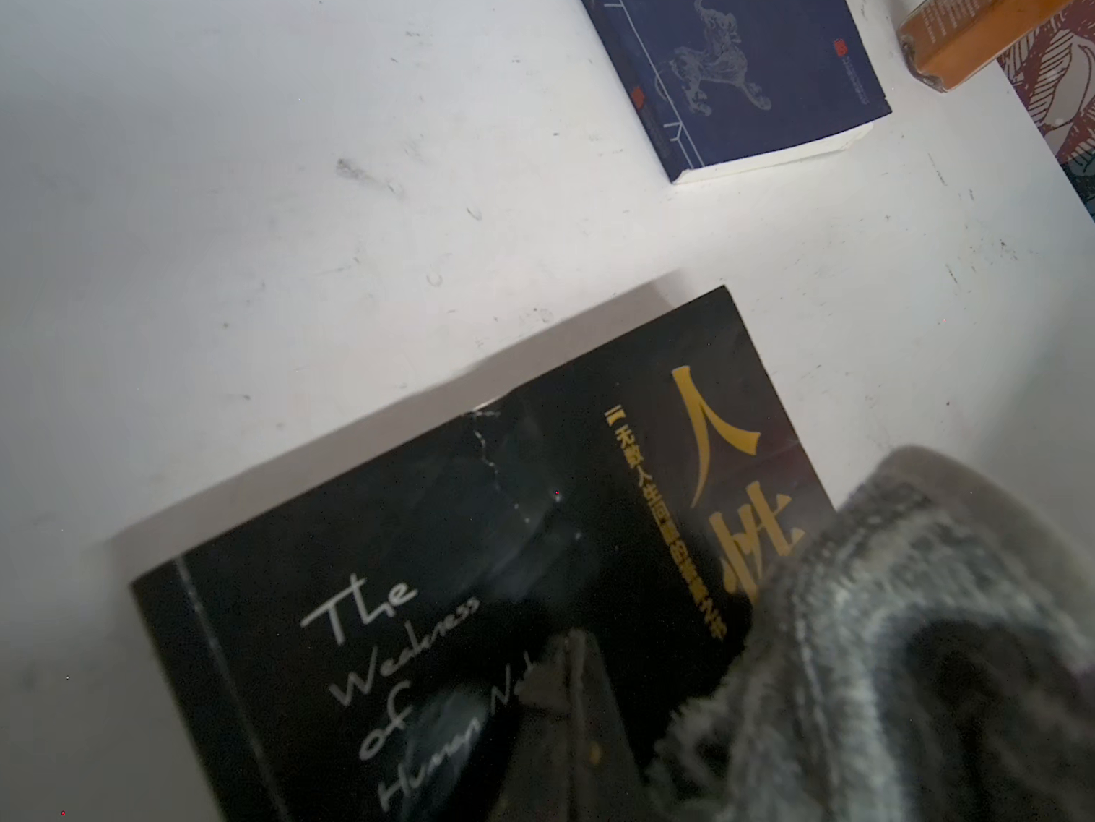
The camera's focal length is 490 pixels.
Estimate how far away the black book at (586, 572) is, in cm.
10.7
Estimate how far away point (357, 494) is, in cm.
9.4
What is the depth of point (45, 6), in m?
0.10
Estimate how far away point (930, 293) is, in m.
0.24
